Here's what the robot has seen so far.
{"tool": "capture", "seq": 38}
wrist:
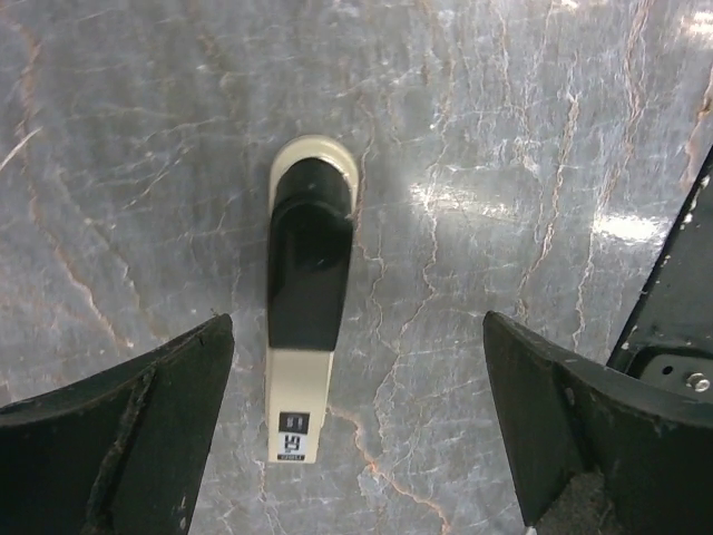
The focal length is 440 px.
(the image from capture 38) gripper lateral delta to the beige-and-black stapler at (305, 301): 1.7 cm left
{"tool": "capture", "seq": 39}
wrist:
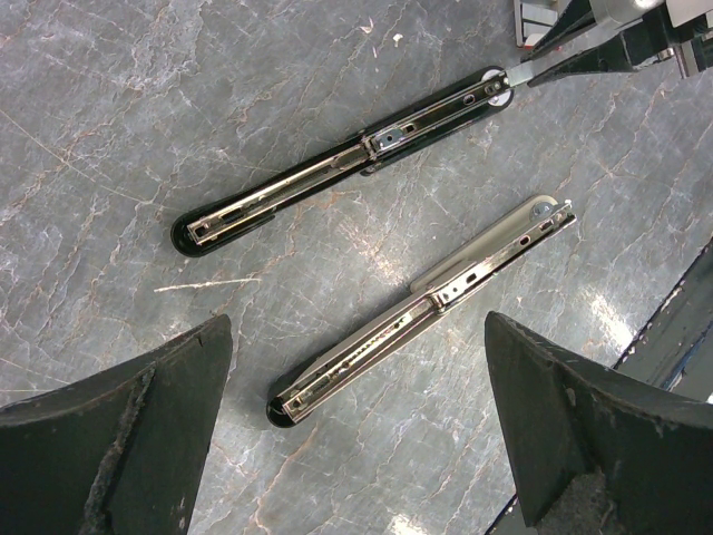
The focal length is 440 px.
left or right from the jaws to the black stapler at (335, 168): left
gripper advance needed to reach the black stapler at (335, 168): 16.3 cm
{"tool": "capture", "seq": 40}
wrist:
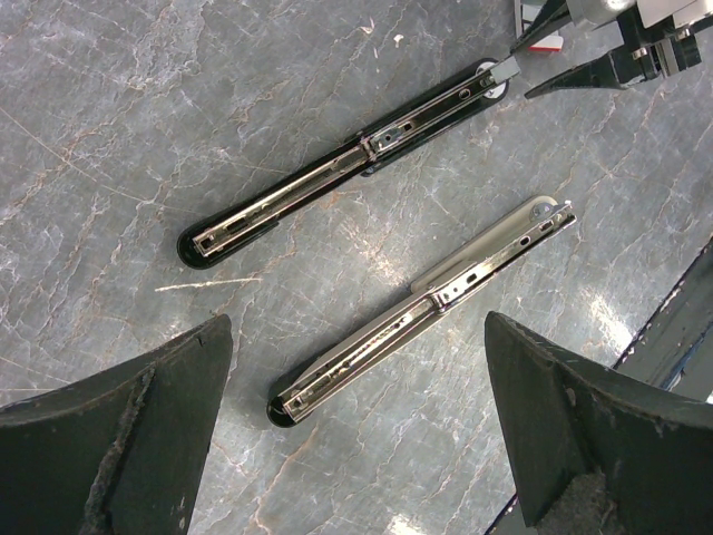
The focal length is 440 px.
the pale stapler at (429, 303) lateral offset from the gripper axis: 5.2 cm right
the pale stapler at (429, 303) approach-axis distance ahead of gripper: 10.8 cm
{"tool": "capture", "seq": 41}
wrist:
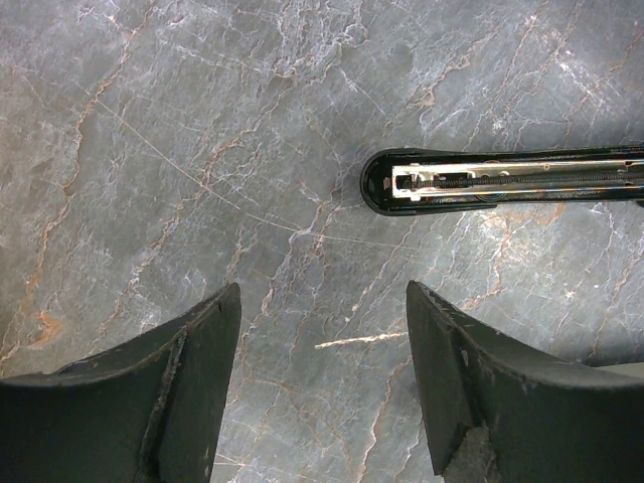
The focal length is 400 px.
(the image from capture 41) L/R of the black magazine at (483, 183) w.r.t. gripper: right
